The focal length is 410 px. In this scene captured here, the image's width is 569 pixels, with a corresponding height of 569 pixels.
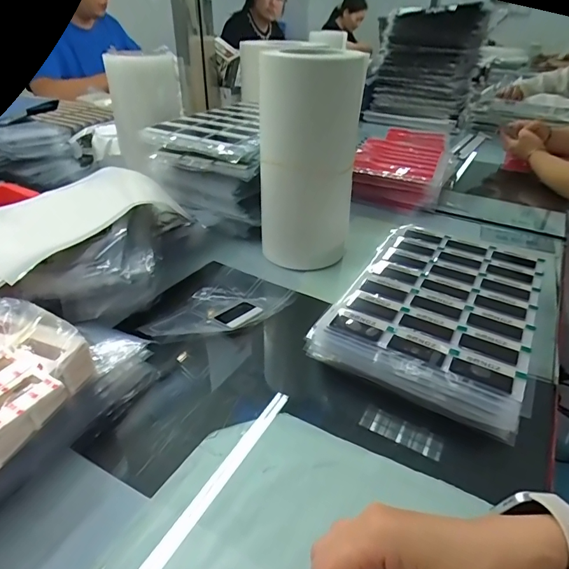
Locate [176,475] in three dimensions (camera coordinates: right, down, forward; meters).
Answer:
(-0.089, 0.158, 0.337)

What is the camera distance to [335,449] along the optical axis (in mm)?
360

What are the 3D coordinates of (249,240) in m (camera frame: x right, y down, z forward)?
(-0.057, -0.071, 0.661)

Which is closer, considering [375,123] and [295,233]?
[295,233]

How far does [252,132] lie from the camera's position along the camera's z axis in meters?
0.616

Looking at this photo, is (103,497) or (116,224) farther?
(116,224)

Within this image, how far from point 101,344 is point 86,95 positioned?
1.248m

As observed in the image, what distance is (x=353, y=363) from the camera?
412 millimetres

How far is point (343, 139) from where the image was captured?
1.700 feet

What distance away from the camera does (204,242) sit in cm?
64.2

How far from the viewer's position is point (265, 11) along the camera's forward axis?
7.967 ft

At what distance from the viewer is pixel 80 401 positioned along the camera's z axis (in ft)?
1.196

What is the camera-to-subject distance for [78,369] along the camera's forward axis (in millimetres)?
347

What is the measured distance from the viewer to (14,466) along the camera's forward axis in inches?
12.93

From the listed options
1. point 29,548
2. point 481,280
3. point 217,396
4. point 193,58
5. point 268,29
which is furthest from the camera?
point 268,29

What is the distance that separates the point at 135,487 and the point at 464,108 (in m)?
1.714

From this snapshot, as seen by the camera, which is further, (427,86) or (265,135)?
(427,86)

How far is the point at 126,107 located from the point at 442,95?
1.211m

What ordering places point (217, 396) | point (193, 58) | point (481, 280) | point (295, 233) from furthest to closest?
point (193, 58) > point (295, 233) > point (481, 280) > point (217, 396)

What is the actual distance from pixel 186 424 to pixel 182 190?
0.446 meters

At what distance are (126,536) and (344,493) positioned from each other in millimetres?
169

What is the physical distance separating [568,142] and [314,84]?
4.699 feet

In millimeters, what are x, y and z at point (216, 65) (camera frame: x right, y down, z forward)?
(-160, -510, 949)
